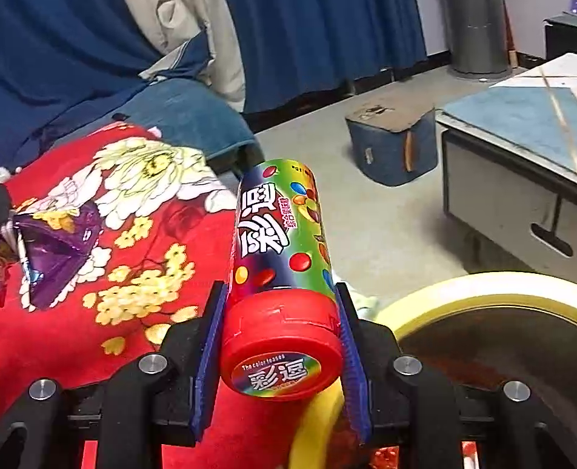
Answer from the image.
**How much distance separates the camera from the candy tube at <279, 252>?
[A] 4.9 cm
[B] 7.3 cm
[C] 11.0 cm
[D] 3.2 cm**
C

**How long would a straight line from the candy tube at <279, 252> to the surface at <33, 339> be?
[A] 6.6 cm
[B] 12.8 cm
[C] 25.1 cm**
C

**what is distance of the surface at <304, 232> to the camera
[A] 23.0 cm
[B] 12.0 cm**
B

**What's the camera depth reading for the surface at <162, 242>?
[A] 30.6 cm
[B] 45.0 cm**
A

**Let me know the depth of the surface at <323, 192>.
[A] 67.9 cm
[B] 136.3 cm
[C] 33.9 cm**
B

**The surface at <454, 26> and the surface at <442, 65>: which one is nearer to the camera?
[A] the surface at <442, 65>
[B] the surface at <454, 26>**
B

**distance camera the surface at <120, 202>
[A] 18.9 cm
[B] 9.5 cm
[C] 37.5 cm**
C

